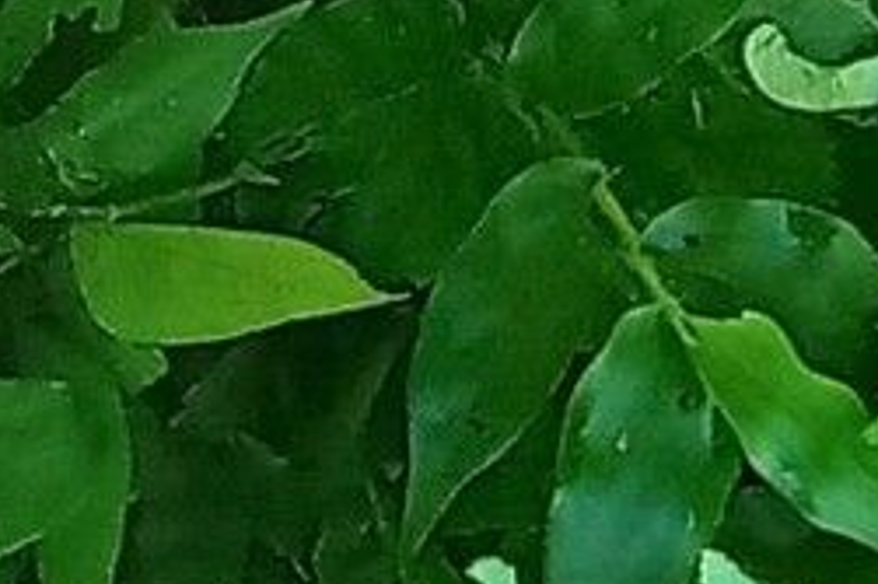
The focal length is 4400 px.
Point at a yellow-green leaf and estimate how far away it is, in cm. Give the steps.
Location: (208, 281)
Endpoints: (75, 274), (386, 295)
Apparent span = √((386 - 75)² + (295 - 274)²) = 312 px
Real span ≈ 3.4 cm
Distance from the camera = focal length · real span / apparent span = 4400 · 3.4 / 312 = 47.9 cm
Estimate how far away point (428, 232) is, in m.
0.50
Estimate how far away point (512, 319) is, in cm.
48.7
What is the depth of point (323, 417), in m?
0.53
